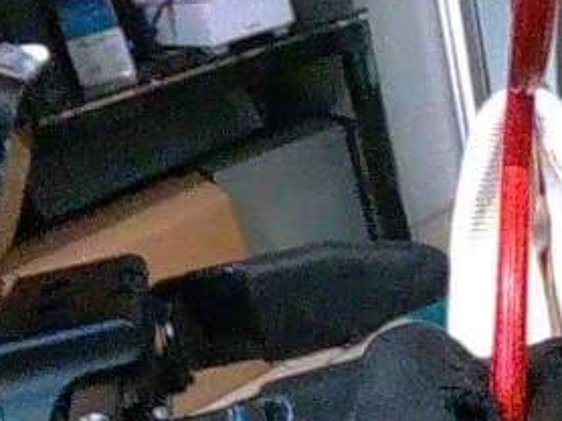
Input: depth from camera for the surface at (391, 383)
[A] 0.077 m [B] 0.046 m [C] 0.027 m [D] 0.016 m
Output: A
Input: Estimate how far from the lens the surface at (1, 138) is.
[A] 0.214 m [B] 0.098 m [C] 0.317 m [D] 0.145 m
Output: D
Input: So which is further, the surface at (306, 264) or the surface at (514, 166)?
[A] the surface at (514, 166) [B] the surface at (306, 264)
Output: B
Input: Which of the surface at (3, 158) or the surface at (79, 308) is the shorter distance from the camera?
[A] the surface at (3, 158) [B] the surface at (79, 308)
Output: A
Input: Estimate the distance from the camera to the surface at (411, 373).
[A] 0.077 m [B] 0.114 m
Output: A
